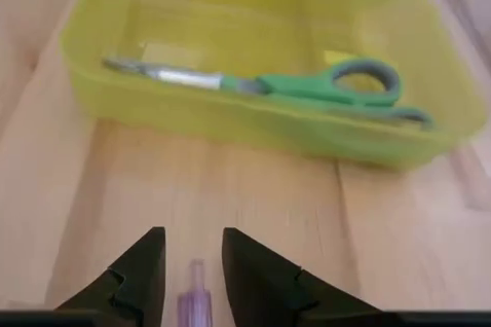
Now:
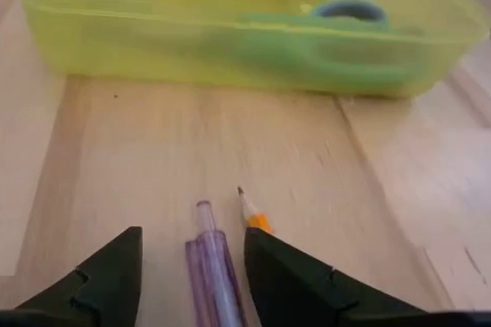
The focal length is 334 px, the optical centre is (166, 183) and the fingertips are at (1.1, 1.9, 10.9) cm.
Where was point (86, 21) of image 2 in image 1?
[118, 89]
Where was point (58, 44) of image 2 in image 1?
[92, 99]
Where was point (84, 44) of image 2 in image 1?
[115, 102]
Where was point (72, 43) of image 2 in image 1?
[104, 100]
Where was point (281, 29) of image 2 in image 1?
[291, 114]
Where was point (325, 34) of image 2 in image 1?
[331, 122]
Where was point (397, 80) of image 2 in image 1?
[393, 157]
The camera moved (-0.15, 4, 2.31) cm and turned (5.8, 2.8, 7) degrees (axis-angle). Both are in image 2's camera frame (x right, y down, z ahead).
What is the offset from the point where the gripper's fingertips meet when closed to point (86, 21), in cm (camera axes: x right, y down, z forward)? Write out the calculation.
In image 1: (118, 89)
Lens distortion: small
With the camera's turn undone = (118, 89) rotated by (-5.8, -2.8, -7) degrees = (94, 131)
Parallax in y = 131 − 21 = 110 px
Pixels from centre = 131 − 183 = -52 px
Depth = (focal length × move down − pixels from centre × move ahead) ÷ parallax = (334 × 4 − (-52) × 2.31) ÷ 110 = (1336 − (-120.12)) ÷ 110 = 1456.12 ÷ 110 = 13.2 cm
Right of the camera = (x − centre x) × depth ÷ focal length = (86 − 166) × 13.2 ÷ 334 = -3.2 cm
Down from the camera = (y − centre y) × depth ÷ focal length = (21 − 183) × 13.2 ÷ 334 = -6.4 cm
From the fingertips = (right, down, depth) − fingertips = (-3.2, -6.4, 13.2) − (1.1, 1.9, 10.9) = (-4.3, -8.3, 2.3) cm
If I closed now, would that point be between the fingertips? no
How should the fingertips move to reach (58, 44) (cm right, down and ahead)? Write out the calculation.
In image 1: (92, 99)
Lens distortion: small
With the camera's turn undone = (92, 99) rotated by (-5.8, -2.8, -7) degrees = (69, 144)
Parallax in y = 144 − 44 = 100 px
Pixels from centre = 144 − 183 = -39 px
Depth = (focal length × move down − pixels from centre × move ahead) ÷ parallax = (334 × 4 − (-39) × 2.31) ÷ 100 = (1336 − (-90.09)) ÷ 100 = 1426.09 ÷ 100 = 14.3 cm
Right of the camera = (x − centre x) × depth ÷ focal length = (58 − 166) × 14.3 ÷ 334 = -4.6 cm
Down from the camera = (y − centre y) × depth ÷ focal length = (44 − 183) × 14.3 ÷ 334 = -6.0 cm
From the fingertips = (right, down, depth) − fingertips = (-4.6, -6.0, 14.3) − (1.1, 1.9, 10.9) = (-5.7, -7.9, 3.4) cm
If I closed now, would that point be between the fingertips? no
